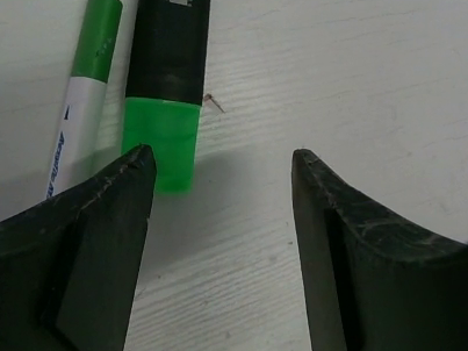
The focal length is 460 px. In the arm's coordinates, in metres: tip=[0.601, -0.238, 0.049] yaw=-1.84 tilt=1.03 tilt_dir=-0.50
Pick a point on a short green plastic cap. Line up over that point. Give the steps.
Short green plastic cap: at (162, 144)
Spot straight below the gripper: (197, 158)
Gap right in the image: about -0.017 m
Gap up in the image: about 0.005 m
Image right, in the arm's axes = (cos(yaw), sin(yaw)) = (cos(-1.84), sin(-1.84)) = (-0.266, -0.964)
Image up, in the arm's axes = (-sin(yaw), cos(yaw)) = (0.964, -0.266)
Move = gap right * image right + gap up * image up = -0.017 * (-0.266, -0.964) + 0.005 * (0.964, -0.266) = (0.009, 0.015) m
Target = tip + move = (0.601, -0.238) + (0.009, 0.015) = (0.610, -0.223) m
Distance to move = sqrt(0.009^2 + 0.015^2) = 0.017 m
Lined up before the move (within 0.02 m)? 0.017 < 0.02, so yes
